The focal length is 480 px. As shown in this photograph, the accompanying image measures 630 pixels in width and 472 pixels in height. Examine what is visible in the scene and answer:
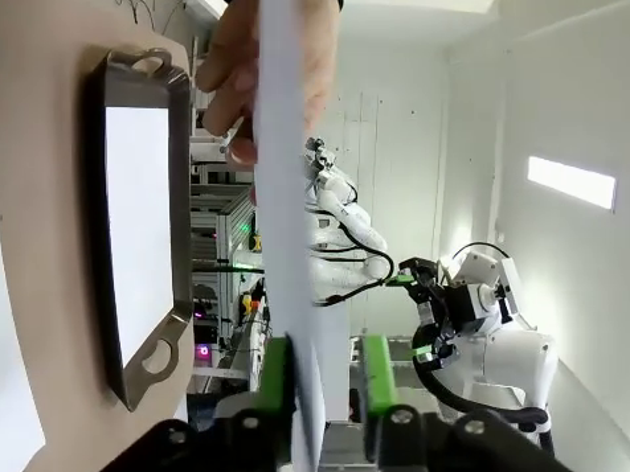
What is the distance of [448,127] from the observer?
5.100 metres

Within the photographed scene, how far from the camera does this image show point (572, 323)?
2697 mm

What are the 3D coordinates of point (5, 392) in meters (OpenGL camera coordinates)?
(-0.227, -0.120, -0.290)

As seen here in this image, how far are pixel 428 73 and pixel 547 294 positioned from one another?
9.577 ft

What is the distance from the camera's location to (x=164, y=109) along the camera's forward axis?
62.3 cm

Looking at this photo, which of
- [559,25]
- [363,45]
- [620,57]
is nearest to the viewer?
[620,57]

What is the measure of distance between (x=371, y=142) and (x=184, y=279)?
15.401 ft

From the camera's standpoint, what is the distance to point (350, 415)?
2.321 meters

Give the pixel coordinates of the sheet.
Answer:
(279, 154)

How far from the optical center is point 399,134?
203.24 inches

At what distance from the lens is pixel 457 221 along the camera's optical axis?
4.879m

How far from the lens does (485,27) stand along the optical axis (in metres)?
3.989

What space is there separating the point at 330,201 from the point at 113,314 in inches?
74.37

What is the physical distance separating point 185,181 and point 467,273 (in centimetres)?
44.0

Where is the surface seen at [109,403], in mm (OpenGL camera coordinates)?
(-230, -193, -483)

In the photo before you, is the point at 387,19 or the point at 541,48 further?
the point at 387,19

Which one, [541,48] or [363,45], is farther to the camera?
[363,45]

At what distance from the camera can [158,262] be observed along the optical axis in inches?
24.87
